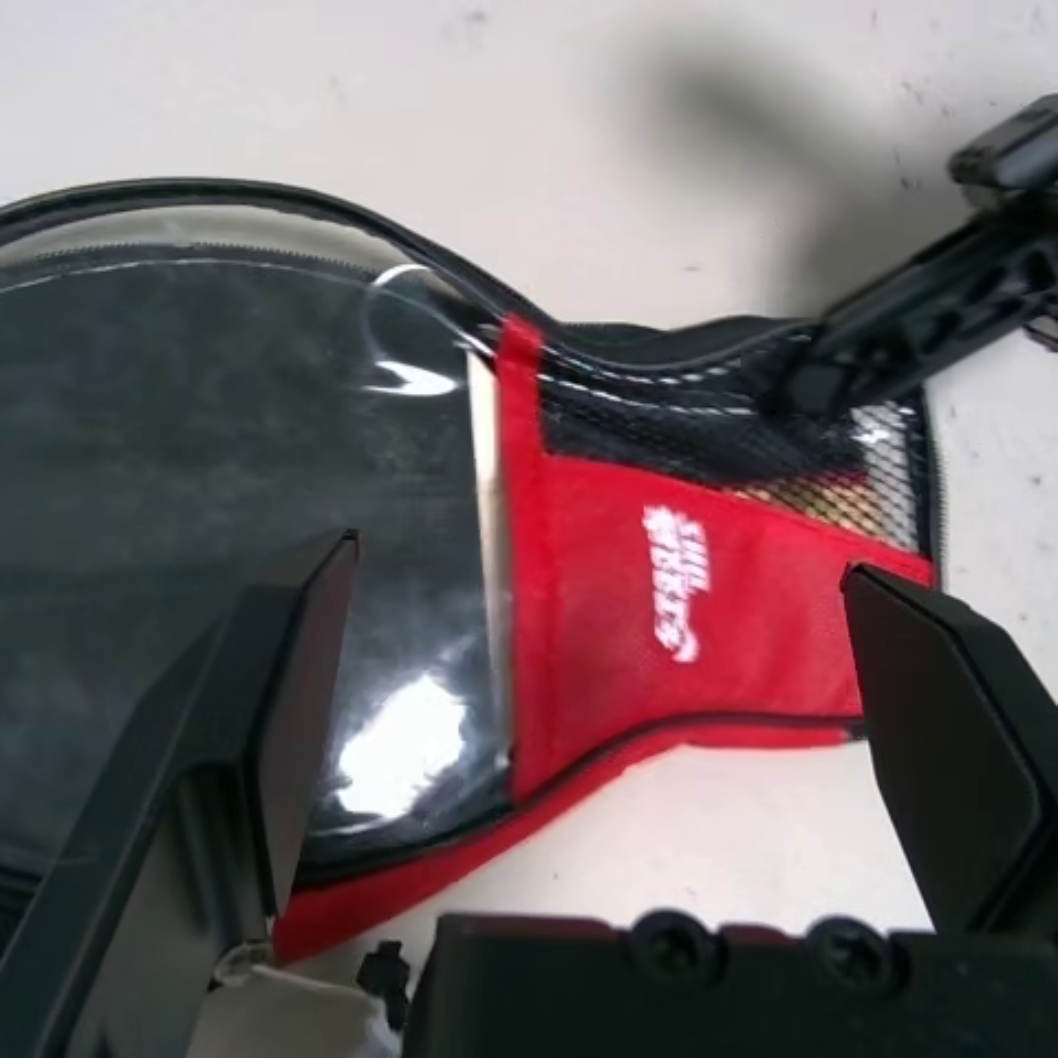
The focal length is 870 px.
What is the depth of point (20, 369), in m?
0.209
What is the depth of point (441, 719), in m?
0.214
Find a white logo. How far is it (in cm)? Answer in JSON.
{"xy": [673, 534], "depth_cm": 23.7}
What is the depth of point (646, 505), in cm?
23.9
